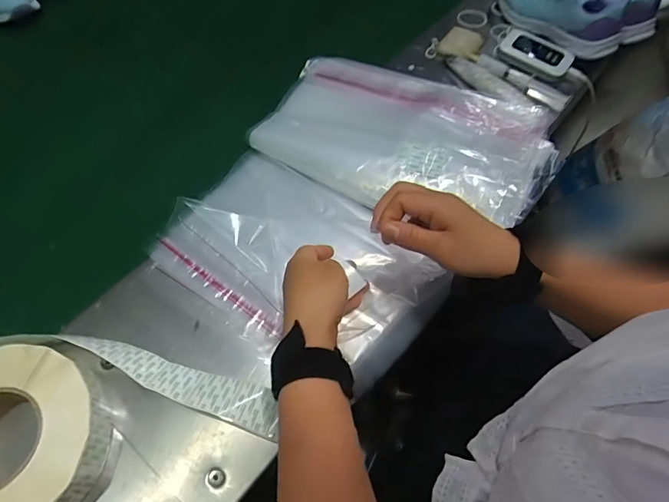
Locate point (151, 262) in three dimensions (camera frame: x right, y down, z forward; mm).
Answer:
(-196, 13, 470)

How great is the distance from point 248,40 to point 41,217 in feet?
2.499

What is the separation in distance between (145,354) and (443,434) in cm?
39.5

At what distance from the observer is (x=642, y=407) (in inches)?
9.00

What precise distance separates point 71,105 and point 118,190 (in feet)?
0.456

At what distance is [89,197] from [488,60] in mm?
651

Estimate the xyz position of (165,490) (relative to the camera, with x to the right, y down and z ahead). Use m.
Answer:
(-0.140, 0.198, 0.364)

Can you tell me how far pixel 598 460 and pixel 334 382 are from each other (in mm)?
160

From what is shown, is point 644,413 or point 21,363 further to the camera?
point 21,363

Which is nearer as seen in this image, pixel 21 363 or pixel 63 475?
pixel 63 475

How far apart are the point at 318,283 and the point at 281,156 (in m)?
0.227

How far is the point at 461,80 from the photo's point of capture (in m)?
0.605

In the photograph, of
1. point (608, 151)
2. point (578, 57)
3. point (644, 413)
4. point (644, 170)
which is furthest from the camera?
point (608, 151)

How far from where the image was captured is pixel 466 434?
0.576 metres

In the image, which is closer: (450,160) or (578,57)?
(450,160)

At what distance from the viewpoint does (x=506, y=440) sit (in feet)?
1.090

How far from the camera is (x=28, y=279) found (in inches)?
28.84

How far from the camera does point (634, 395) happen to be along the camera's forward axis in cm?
23.8

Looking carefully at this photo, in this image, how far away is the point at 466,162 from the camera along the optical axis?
0.477 meters

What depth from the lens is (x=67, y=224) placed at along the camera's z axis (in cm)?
72.6

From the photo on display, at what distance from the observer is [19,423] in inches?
15.71

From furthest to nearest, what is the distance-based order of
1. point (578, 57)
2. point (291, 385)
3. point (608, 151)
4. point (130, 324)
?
point (608, 151)
point (578, 57)
point (130, 324)
point (291, 385)

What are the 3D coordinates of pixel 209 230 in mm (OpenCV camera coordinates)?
(-128, -21, 448)
